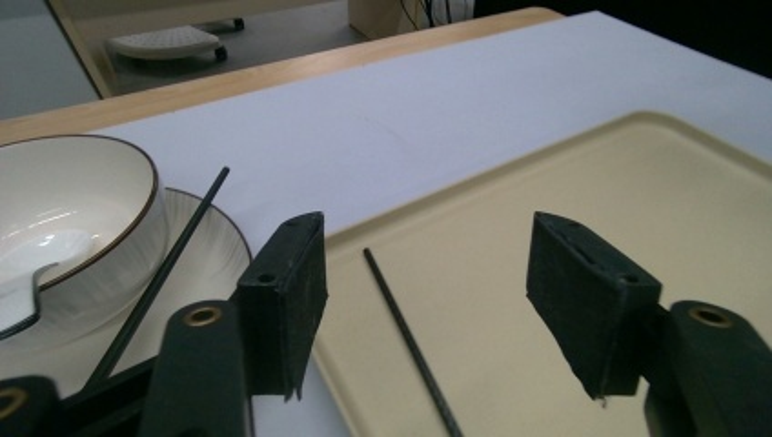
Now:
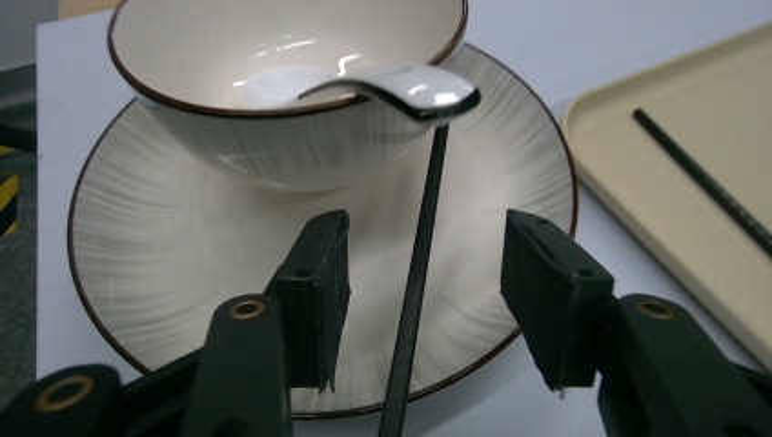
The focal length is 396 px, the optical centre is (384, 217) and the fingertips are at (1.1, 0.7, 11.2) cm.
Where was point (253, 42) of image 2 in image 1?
[4, 224]
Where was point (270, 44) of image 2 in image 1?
[22, 224]
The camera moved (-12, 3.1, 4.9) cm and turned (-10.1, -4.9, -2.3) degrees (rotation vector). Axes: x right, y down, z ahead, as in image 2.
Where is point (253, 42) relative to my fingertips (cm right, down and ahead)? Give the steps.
In image 1: (4, 224)
Lens distortion: small
Corrected for the turn = (4, 224) rotated by (10.1, 4.9, 2.3) degrees = (61, 142)
Parallax in x = 61 − 253 = -192 px
Pixels from centre = 61 − 384 = -323 px
Depth = (focal length × move right − pixels from centre × move ahead) / parallax = (396 × (-12) − (-323) × 4.9) / (-192) = (-4752 − (-1582.7)) / (-192) = -3169.3 / (-192) = 16.5 cm
Right of the camera = (x − centre x) × depth / focal length = (253 − 384) × 16.5 / 396 = -5.5 cm
Down from the camera = (y − centre y) × depth / focal length = (42 − 217) × 16.5 / 396 = -7.3 cm
From the fingertips = (right, down, depth) − fingertips = (-5.5, -7.3, 16.5) − (1.1, 0.7, 11.2) = (-6.6, -8.0, 5.3) cm
Is that point where the fingertips would close? no
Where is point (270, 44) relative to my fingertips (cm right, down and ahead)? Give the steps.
In image 1: (22, 224)
Lens distortion: small
Corrected for the turn = (22, 224) rotated by (10.1, 4.9, 2.3) degrees = (76, 142)
Parallax in x = 76 − 270 = -194 px
Pixels from centre = 76 − 384 = -308 px
Depth = (focal length × move right − pixels from centre × move ahead) / parallax = (396 × (-12) − (-308) × 4.9) / (-194) = (-4752 − (-1509.2)) / (-194) = -3242.8 / (-194) = 16.7 cm
Right of the camera = (x − centre x) × depth / focal length = (270 − 384) × 16.7 / 396 = -4.8 cm
Down from the camera = (y − centre y) × depth / focal length = (44 − 217) × 16.7 / 396 = -7.3 cm
From the fingertips = (right, down, depth) − fingertips = (-4.8, -7.3, 16.7) − (1.1, 0.7, 11.2) = (-5.9, -8.0, 5.5) cm
Is that point where the fingertips would close? no
